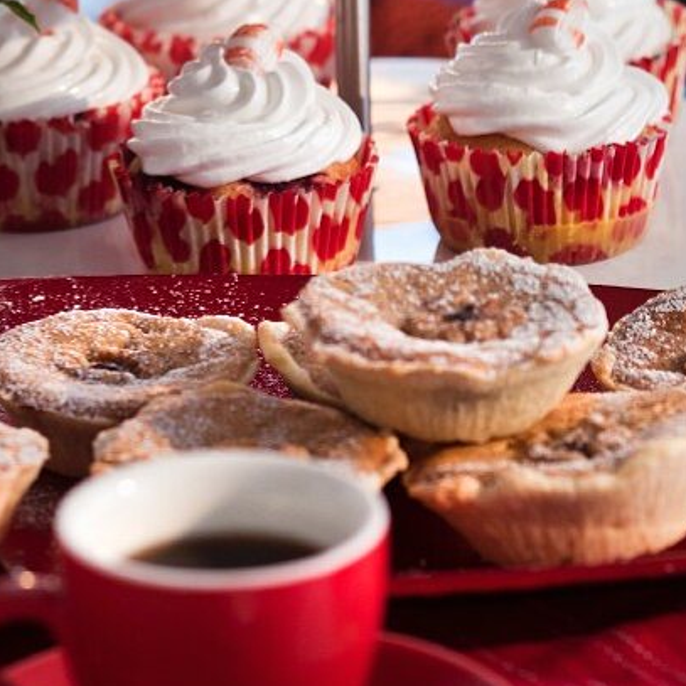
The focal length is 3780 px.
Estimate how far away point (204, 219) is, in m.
1.067
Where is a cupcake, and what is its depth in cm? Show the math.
Pixel: (541, 139)
Opposite edges: (540, 2), (546, 263)
Size in the image = √((546 - 540)² + (263 - 2)²) = 261 px
Physical size ≈ 7.5 cm
Distance = focal length × physical size / size in the image = 3780 × 7.5 / 261 = 108.6 cm
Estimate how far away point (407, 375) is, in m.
0.896
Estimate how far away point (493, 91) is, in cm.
108.8
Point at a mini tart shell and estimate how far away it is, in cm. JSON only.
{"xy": [584, 481], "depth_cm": 88.6}
